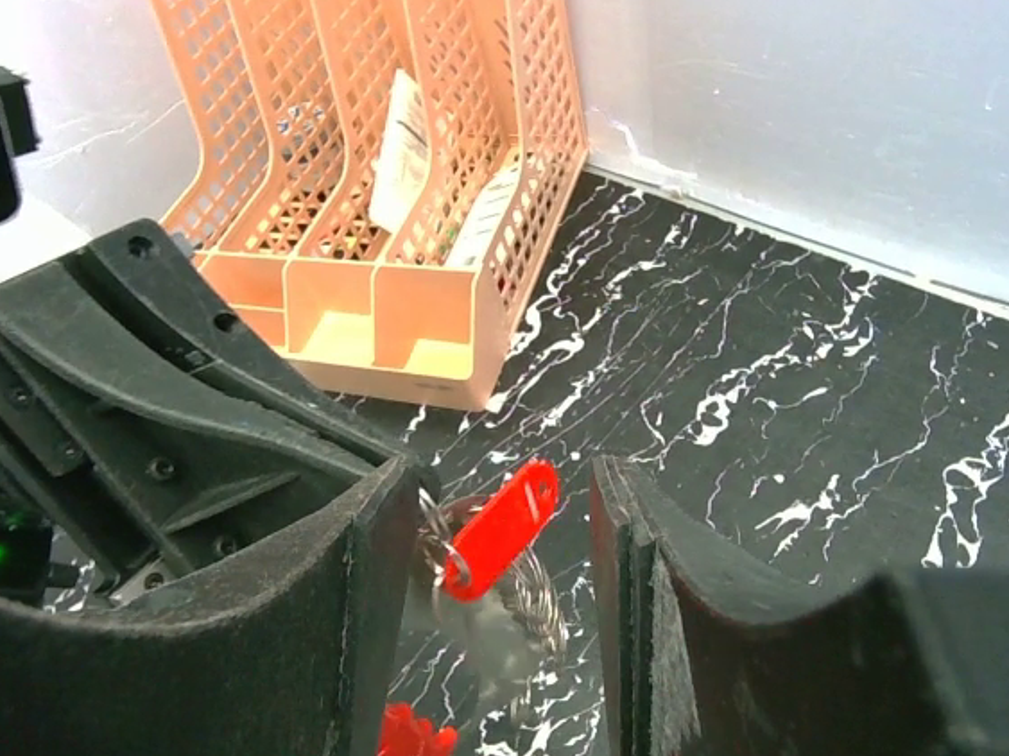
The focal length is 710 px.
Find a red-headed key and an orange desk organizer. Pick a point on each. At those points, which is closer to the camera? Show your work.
Red-headed key: at (513, 516), depth ≈ 19.0 cm
Orange desk organizer: at (291, 42), depth ≈ 62.4 cm
Depths: 19.0 < 62.4
Closer: red-headed key
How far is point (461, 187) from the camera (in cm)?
64.1
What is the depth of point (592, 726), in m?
0.389
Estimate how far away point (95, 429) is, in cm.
18.8
